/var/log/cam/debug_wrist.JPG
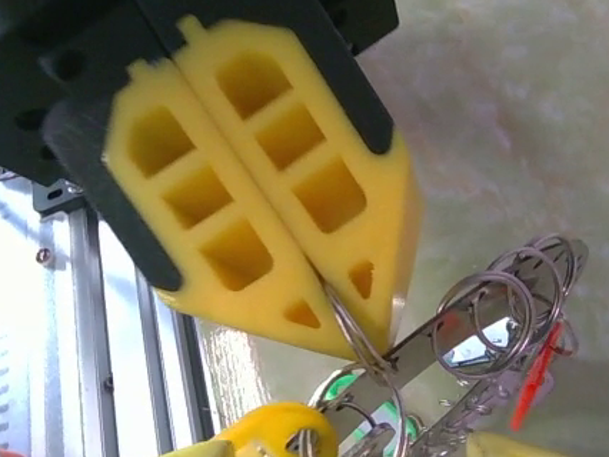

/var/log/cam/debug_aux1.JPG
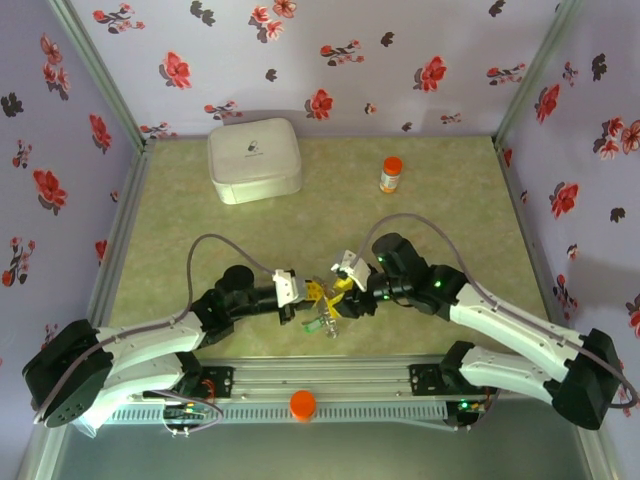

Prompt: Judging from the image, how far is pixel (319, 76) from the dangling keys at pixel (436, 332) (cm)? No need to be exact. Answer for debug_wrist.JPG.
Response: about 5 centimeters

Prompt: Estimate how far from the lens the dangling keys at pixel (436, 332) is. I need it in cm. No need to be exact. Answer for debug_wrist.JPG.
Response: about 11 centimeters

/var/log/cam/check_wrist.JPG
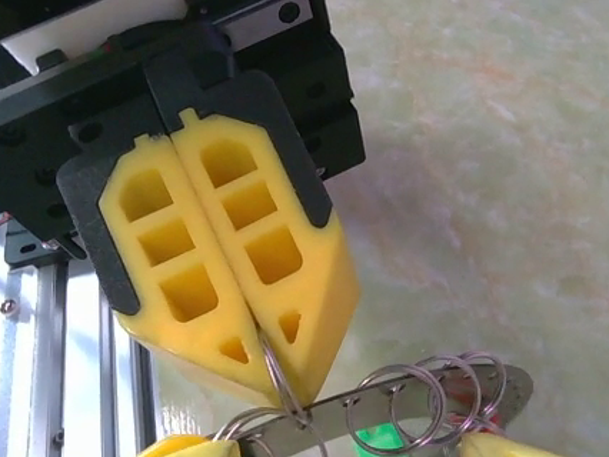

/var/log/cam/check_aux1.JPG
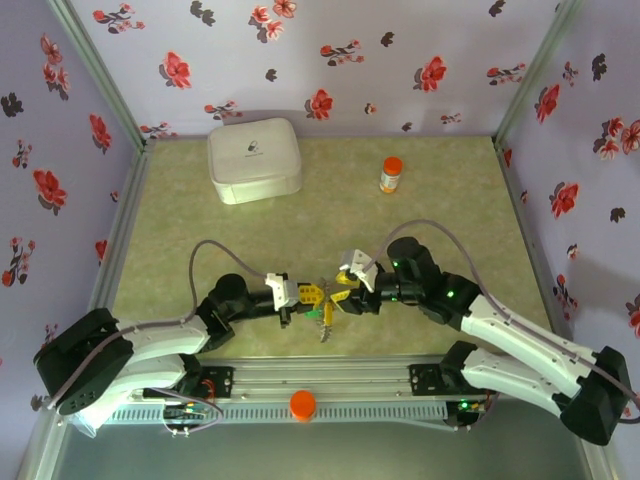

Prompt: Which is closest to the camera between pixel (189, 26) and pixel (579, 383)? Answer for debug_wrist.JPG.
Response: pixel (189, 26)

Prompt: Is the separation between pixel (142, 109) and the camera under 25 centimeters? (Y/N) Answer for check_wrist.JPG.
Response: Y

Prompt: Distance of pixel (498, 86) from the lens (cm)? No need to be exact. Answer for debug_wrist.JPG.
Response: about 32 centimeters

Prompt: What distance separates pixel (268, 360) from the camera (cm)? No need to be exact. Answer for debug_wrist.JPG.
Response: about 28 centimeters

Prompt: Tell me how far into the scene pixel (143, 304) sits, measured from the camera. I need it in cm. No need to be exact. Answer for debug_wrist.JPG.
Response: about 32 centimeters

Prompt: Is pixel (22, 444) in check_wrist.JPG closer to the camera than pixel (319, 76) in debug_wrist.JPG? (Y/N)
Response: N

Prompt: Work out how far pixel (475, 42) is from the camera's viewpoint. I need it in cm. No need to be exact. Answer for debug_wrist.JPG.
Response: about 34 centimeters

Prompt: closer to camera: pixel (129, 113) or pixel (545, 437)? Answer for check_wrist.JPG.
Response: pixel (129, 113)

